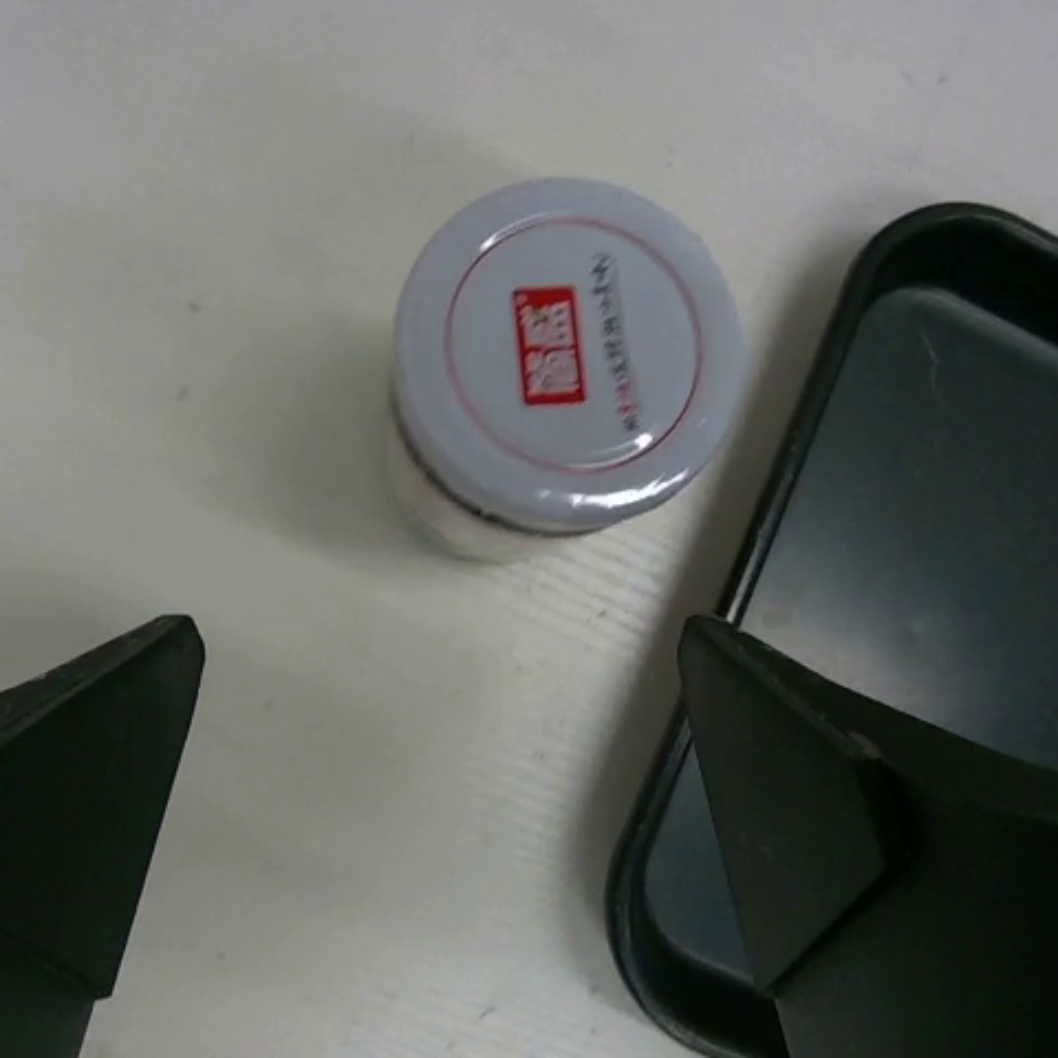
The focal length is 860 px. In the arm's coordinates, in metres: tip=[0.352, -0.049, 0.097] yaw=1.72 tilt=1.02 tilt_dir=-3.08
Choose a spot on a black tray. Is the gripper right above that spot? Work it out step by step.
Black tray: pixel (962, 549)
Going straight down, the gripper lands at: (402, 643)
Error right in the picture: about 0.165 m
Error up in the picture: about 0.027 m
Picture right, in the arm's axes = (cos(yaw), sin(yaw)) = (cos(1.72), sin(1.72)) = (-0.149, 0.989)
Picture up, in the arm's axes = (-sin(yaw), cos(yaw)) = (-0.989, -0.149)
Move = error right * picture right + error up * picture up = 0.165 * (-0.149, 0.989) + 0.027 * (-0.989, -0.149) = (-0.051, 0.159) m
Goal = tip + move = (0.352, -0.049) + (-0.051, 0.159) = (0.301, 0.110) m
Length of the move = sqrt((-0.051)^2 + 0.159^2) = 0.167 m
Lined up (within 0.02 m)? 0.167 >= 0.02, so no
